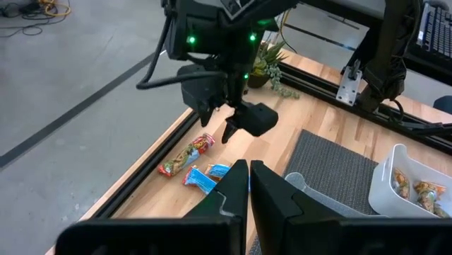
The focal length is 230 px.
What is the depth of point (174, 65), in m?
2.021
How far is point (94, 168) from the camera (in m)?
1.352
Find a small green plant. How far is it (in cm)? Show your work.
Pixel: (269, 57)
Opposite edges: (264, 43), (277, 93)
Apparent span = sqrt((277 - 264)**2 + (93 - 43)**2) = 52 px
True span ~ 14.4 cm
Distance = focal length * true span / apparent span = 230 * 14.4 / 52 = 63.7 cm
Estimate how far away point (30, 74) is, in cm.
179.3
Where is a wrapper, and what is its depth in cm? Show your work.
Pixel: (203, 142)
Opposite edges: (163, 173), (212, 137)
Apparent span = sqrt((212 - 163)**2 + (173 - 137)**2) = 61 px
True span ~ 13.0 cm
Distance = focal length * true span / apparent span = 230 * 13.0 / 61 = 49.0 cm
